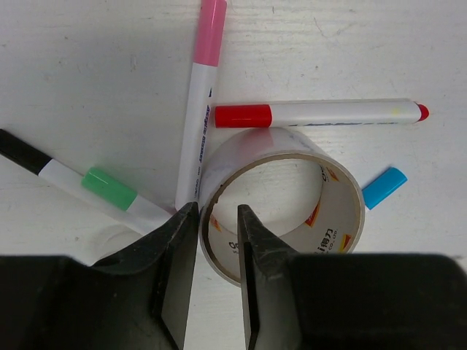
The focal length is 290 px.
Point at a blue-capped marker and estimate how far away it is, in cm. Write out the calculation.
Location: (383, 187)
Edge pixels: (375, 178), (389, 195)
Size in the image = √((389 − 375)² + (195 − 178)²) = 22 px
Actual size ≈ 1.4 cm
Depth = focal length × actual size ÷ size in the image = 290 × 1.4 ÷ 22 = 18.5 cm
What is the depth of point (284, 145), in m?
0.137
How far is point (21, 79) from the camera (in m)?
0.146
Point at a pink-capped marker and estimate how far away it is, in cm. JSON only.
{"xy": [208, 33], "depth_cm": 13.9}
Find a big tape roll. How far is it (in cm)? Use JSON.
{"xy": [332, 230], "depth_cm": 16.9}
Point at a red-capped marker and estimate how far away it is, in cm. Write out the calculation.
Location: (314, 114)
Edge pixels: (214, 116), (427, 109)
Size in the image = √((427 − 214)² + (116 − 109)²) = 213 px
Actual size ≈ 12.5 cm
Depth = focal length × actual size ÷ size in the image = 290 × 12.5 ÷ 213 = 17.0 cm
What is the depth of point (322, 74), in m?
0.158
